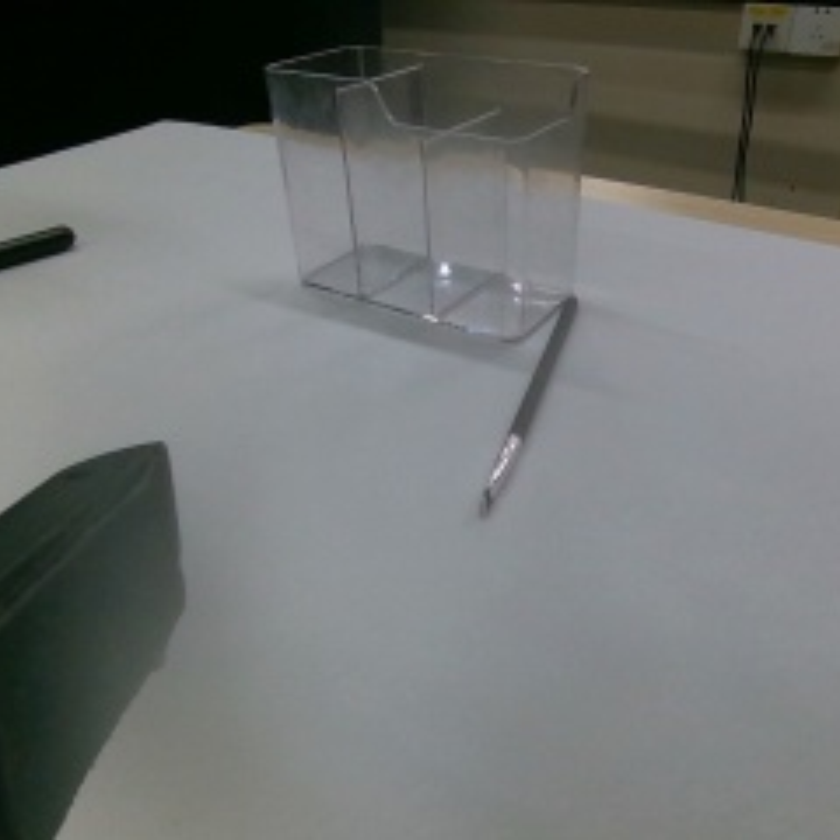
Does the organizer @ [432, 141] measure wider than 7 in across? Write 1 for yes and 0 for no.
0

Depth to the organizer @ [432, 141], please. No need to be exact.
The camera is 29 cm from the organizer @ [432, 141].

